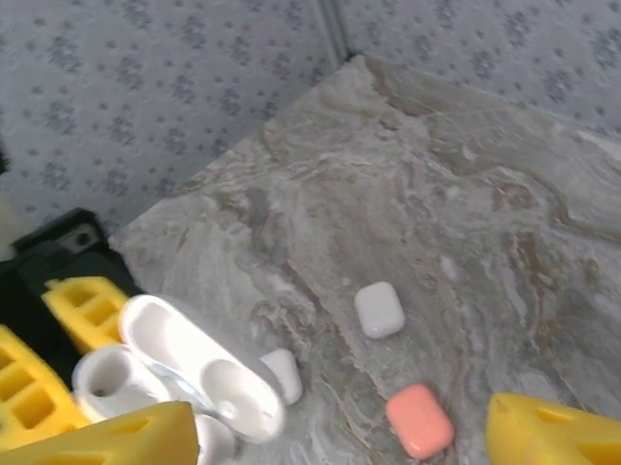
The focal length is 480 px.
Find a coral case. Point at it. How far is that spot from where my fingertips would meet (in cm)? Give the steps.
Where the fingertips would meet: at (341, 420), depth: about 9.3 cm
Coral case: at (419, 420), depth: about 40.0 cm
Forward = object depth - fingertip depth = 40.0 - 9.3 = 30.7 cm
Right of the fingertips: about 6.9 cm
Down from the fingertips: about 11.7 cm
Distance = sqrt(forward^2 + right^2 + down^2) = sqrt(30.7^2 + 6.9^2 + 11.7^2) = 33.6 cm
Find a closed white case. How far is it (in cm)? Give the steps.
Position in the image: (380, 310)
Opposite edges: (371, 285), (388, 335)
Size in the image = sqrt((388 - 371)^2 + (335 - 285)^2) = 53 px
Actual size: about 5.6 cm
Distance = focal length * actual size / size in the image = 480 * 5.6 / 53 = 50.7 cm
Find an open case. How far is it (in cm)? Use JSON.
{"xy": [201, 367], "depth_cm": 14.4}
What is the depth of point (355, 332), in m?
0.497
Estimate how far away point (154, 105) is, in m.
0.745
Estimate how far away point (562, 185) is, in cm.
54.0
